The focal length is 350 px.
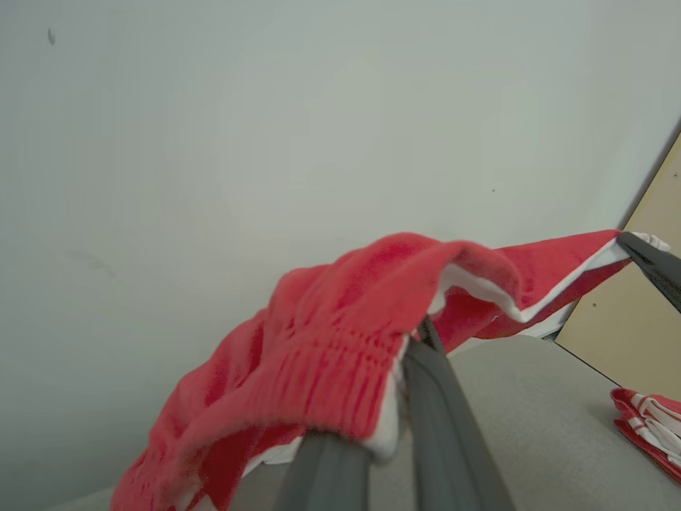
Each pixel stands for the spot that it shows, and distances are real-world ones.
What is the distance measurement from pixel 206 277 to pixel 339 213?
15.8 centimetres

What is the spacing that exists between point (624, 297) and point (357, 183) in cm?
121.0

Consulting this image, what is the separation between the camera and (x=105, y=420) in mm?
376

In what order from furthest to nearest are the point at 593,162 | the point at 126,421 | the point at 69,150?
the point at 593,162 > the point at 126,421 > the point at 69,150

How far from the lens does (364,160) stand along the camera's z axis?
399 millimetres

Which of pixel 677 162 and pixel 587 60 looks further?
pixel 677 162

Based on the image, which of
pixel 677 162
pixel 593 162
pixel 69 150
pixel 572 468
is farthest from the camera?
pixel 677 162

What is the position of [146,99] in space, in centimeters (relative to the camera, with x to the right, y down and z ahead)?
(-14.2, -11.5, 26.6)

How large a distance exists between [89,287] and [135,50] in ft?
0.624

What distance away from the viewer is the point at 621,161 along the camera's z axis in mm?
822

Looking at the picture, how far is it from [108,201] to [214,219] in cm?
8.2

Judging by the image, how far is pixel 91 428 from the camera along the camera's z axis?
37.1 centimetres

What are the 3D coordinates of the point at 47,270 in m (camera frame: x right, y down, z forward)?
(-0.224, 0.011, 0.286)

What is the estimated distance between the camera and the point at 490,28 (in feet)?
1.342

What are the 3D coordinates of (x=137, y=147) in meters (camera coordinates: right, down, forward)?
(-0.154, -0.082, 0.278)

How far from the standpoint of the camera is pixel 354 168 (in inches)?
15.65

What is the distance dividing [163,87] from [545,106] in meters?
0.563

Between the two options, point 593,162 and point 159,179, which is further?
point 593,162

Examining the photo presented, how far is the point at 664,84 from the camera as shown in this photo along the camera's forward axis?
2.427 ft

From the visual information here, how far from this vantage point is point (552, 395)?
42.9 cm

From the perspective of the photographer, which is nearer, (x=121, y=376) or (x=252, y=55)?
(x=252, y=55)

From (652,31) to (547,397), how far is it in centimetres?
75.1

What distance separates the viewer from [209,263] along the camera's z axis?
0.358 meters
